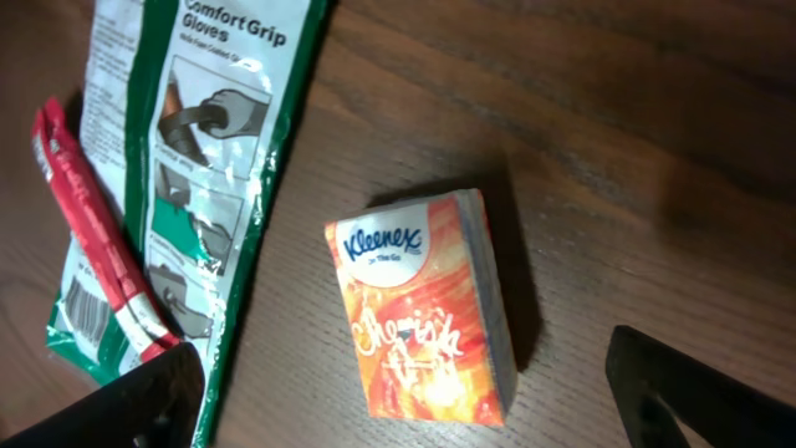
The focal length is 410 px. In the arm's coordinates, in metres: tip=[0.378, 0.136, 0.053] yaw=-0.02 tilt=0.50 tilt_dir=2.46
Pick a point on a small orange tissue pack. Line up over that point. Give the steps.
Small orange tissue pack: pixel (413, 255)
Going straight down, the gripper lands at: (437, 322)
Offset right in the image ≈ -0.008 m
Offset up in the image ≈ 0.021 m
Image right, in the arm's axes = (cos(yaw), sin(yaw)) = (cos(-0.02), sin(-0.02)) = (1.000, -0.020)
Image up, in the arm's axes = (-sin(yaw), cos(yaw)) = (0.020, 1.000)
Move = offset right × image right + offset up × image up = -0.008 × (1.000, -0.020) + 0.021 × (0.020, 1.000) = (-0.008, 0.021) m
New position = tip + move = (0.378, 0.136) + (-0.008, 0.021) = (0.370, 0.157) m
Length of the move = √((-0.008)² + 0.021²) = 0.022 m
Already lined up (within 0.02 m)? 0.022 ≥ 0.02, so no
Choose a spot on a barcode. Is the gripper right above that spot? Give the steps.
Barcode: pixel (87, 309)
Going straight down, the gripper lands at: (437, 322)
Offset right in the image ≈ -0.218 m
Offset up in the image ≈ -0.034 m, after correcting for the viewing angle (in raw pixels, the point is above the landing spot)
Image right, in the arm's axes = (cos(yaw), sin(yaw)) = (cos(-0.02), sin(-0.02)) = (1.000, -0.020)
Image up, in the arm's axes = (-sin(yaw), cos(yaw)) = (0.020, 1.000)
Move = offset right × image right + offset up × image up = -0.218 × (1.000, -0.020) + (-0.034) × (0.020, 1.000) = (-0.219, -0.030) m
New position = tip + move = (0.378, 0.136) + (-0.219, -0.030) = (0.159, 0.106) m
Length of the move = √((-0.219)² + (-0.030)²) = 0.221 m
Lined up (within 0.02 m)? 0.221 ≥ 0.02, so no
